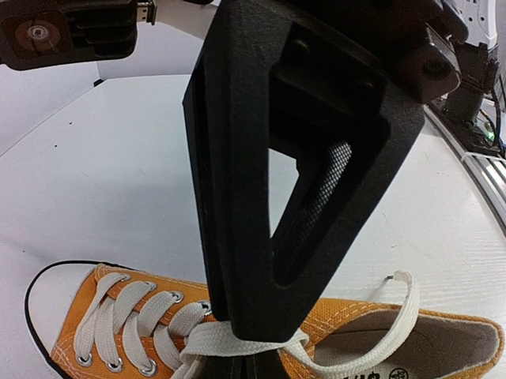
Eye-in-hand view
<question>Could you tell me how far to the left or right the shoe located at x=104, y=321 is from the fingers?</question>
<answer>About 66 mm left, I think.</answer>
<question>Tell me whether the shoe located at x=104, y=321 is above or below the gripper axis in the wrist view, and how far.</question>
<answer>You need 15 mm down.</answer>
